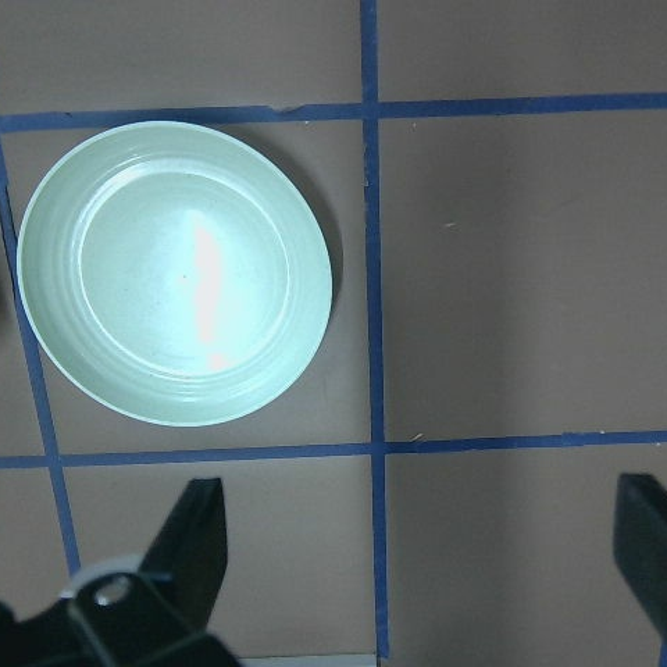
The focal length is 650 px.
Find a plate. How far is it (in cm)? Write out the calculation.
Location: (174, 264)
Edges: (60, 160), (287, 387)
Size in the image = √((287 − 60)² + (387 − 160)²) = 321 px
Real size ≈ 19.8 cm
Depth = focal length × real size ÷ size in the image = 650 × 19.8 ÷ 321 = 40.1 cm
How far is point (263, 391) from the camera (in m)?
0.446
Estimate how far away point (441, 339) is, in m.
0.459
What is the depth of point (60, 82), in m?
0.401
